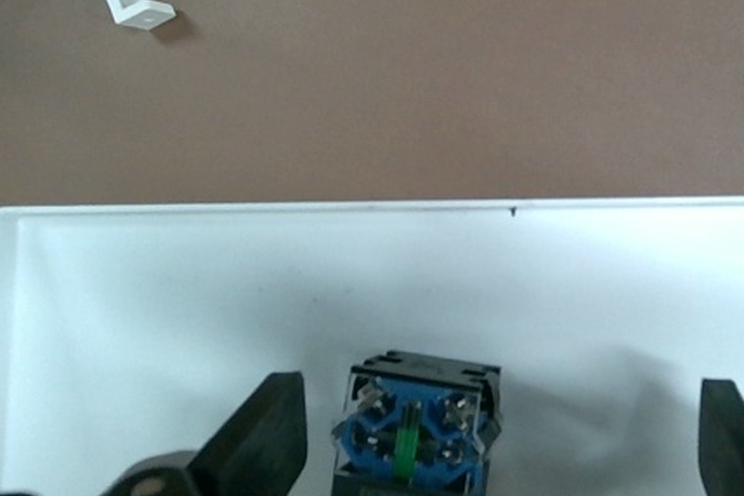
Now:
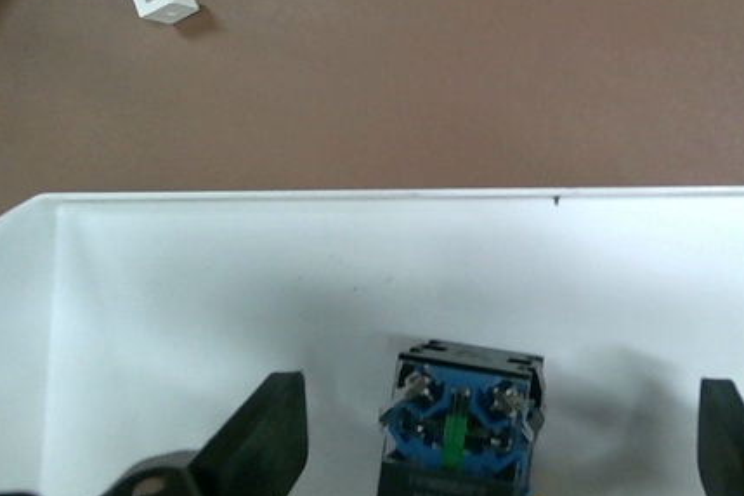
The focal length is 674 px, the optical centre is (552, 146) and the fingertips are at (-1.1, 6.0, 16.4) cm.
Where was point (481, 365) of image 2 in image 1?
[433, 377]
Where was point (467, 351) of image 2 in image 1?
[422, 362]
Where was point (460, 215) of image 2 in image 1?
[415, 228]
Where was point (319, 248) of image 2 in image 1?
[276, 262]
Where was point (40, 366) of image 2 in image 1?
out of view
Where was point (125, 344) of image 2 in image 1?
[87, 356]
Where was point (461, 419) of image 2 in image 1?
[413, 431]
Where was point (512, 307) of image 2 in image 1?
[474, 316]
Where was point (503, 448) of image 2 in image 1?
[454, 460]
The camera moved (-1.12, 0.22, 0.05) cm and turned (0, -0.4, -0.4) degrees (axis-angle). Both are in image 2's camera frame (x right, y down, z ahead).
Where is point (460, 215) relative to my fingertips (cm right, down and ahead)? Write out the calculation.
Match in image 1: (415, 228)
Lens distortion: small
Corrected for the turn = (415, 228) rotated by (0, 0.4, 0.4) degrees = (419, 227)
Disparity in x = 419 − 460 = -41 px
Pixels from centre = 419 − 552 = -133 px
Depth = (focal length × move right − pixels from centre × move ahead) ÷ disparity = (674 × (-1.12) − (-133) × 0.05) ÷ (-41) = (-754.88 − (-6.65)) ÷ (-41) = -748.23 ÷ (-41) = 18.2 cm
Right of the camera = (x − centre x) × depth ÷ focal length = (460 − 552) × 18.2 ÷ 674 = -2.5 cm
Down from the camera = (y − centre y) × depth ÷ focal length = (215 − 146) × 18.2 ÷ 674 = 1.9 cm
Offset = (right, down, depth) − fingertips = (-2.5, 1.9, 18.2) − (-1.1, 6.0, 16.4) = (-1.4, -4.1, 1.8) cm
Is that point where the fingertips would close? no
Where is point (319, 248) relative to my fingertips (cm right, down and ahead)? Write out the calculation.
Match in image 1: (276, 262)
Lens distortion: small
Corrected for the turn = (276, 262) rotated by (0, 0.4, 0.4) degrees = (281, 260)
Disparity in x = 281 − 319 = -38 px
Pixels from centre = 281 − 552 = -271 px
Depth = (focal length × move right − pixels from centre × move ahead) ÷ disparity = (674 × (-1.12) − (-271) × 0.05) ÷ (-38) = (-754.88 − (-13.55)) ÷ (-38) = -741.33 ÷ (-38) = 19.5 cm
Right of the camera = (x − centre x) × depth ÷ focal length = (319 − 552) × 19.5 ÷ 674 = -6.7 cm
Down from the camera = (y − centre y) × depth ÷ focal length = (248 − 146) × 19.5 ÷ 674 = 3.0 cm
Offset = (right, down, depth) − fingertips = (-6.7, 3.0, 19.5) − (-1.1, 6.0, 16.4) = (-5.6, -3.0, 3.1) cm
Is that point where the fingertips would close? no
